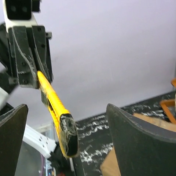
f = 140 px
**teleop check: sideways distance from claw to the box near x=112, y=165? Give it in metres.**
Approximately 0.129 metres right.

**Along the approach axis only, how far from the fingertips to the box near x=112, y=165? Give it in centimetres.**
Estimated 1.9 centimetres.

